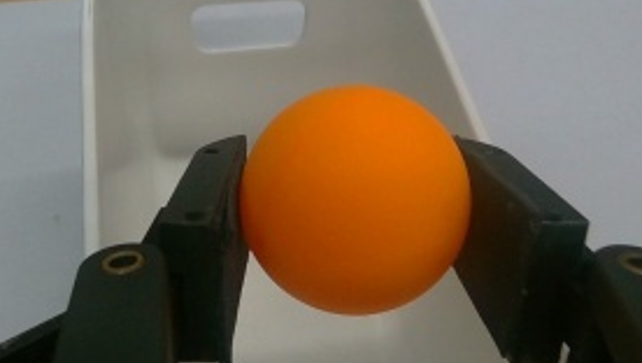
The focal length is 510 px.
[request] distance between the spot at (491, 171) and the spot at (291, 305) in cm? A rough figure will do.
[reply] 13
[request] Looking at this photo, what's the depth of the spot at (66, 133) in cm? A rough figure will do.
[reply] 23
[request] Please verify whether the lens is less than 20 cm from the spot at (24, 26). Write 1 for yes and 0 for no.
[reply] 0
